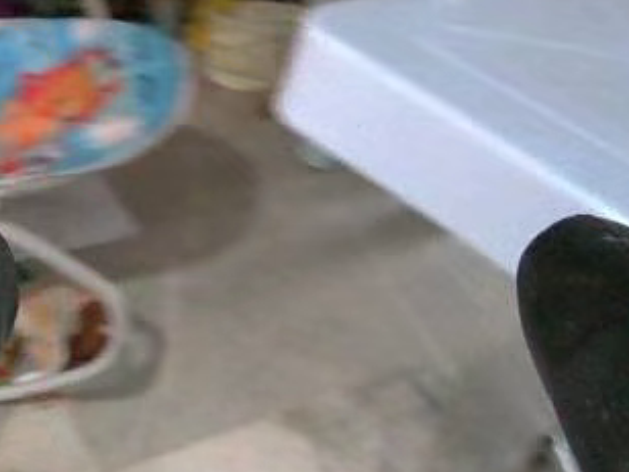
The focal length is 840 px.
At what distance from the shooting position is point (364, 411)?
1079 millimetres

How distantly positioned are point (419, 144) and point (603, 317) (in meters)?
0.216

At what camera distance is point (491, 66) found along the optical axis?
1.088 ft

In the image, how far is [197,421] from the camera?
1005 mm

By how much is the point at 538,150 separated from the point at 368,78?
2.54 inches

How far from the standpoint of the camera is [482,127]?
0.949 ft

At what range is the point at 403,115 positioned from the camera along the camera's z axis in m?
0.301

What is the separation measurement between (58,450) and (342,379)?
0.377 meters

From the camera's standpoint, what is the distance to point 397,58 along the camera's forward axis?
314 mm

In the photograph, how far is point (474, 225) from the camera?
29.6 cm

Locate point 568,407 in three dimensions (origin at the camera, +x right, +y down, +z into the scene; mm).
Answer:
(28, 19, 96)

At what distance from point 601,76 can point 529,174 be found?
95 mm

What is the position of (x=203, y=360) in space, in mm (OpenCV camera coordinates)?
(-146, 161, 1076)

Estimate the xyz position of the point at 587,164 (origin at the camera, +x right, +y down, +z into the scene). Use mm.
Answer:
(89, -24, 288)

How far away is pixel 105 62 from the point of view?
985mm

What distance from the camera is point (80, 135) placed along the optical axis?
0.894 metres

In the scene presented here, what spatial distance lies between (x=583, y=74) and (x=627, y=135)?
0.148 feet
